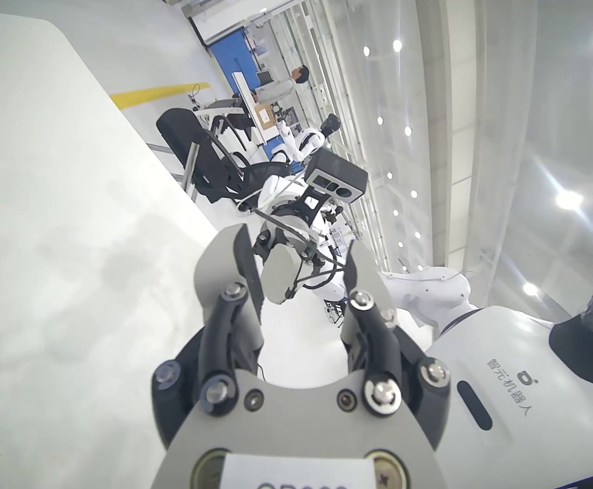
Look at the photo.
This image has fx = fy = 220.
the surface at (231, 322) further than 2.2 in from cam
Yes.
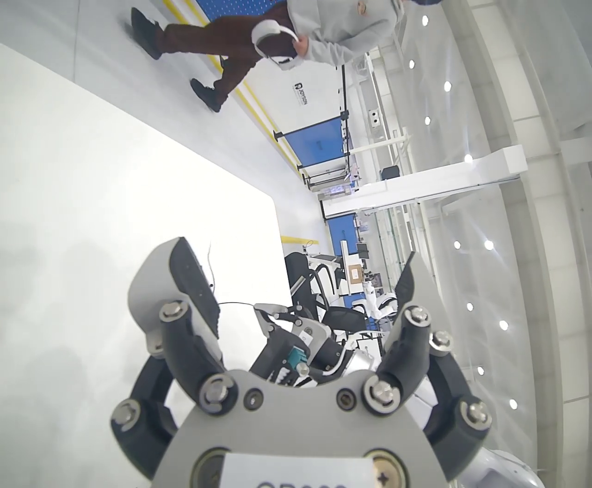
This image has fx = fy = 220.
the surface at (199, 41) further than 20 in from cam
Yes.
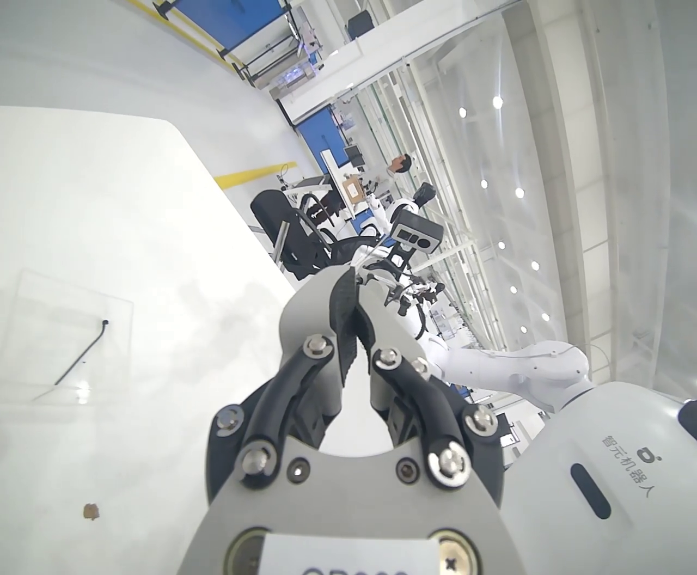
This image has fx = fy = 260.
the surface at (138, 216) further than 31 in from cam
No.
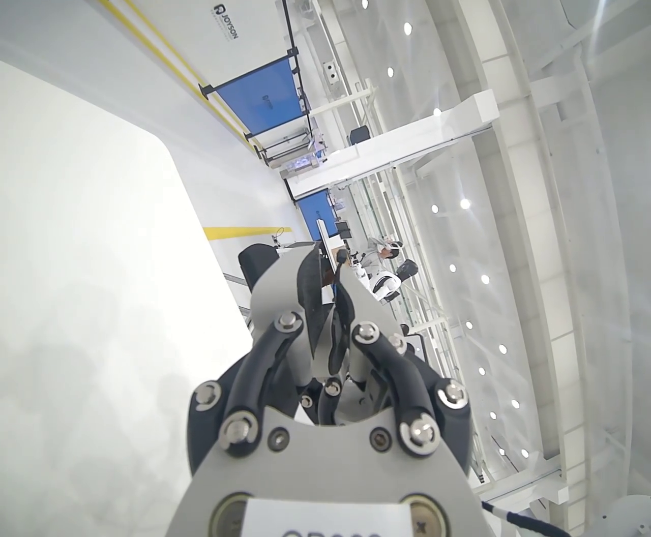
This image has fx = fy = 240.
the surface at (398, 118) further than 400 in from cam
No.
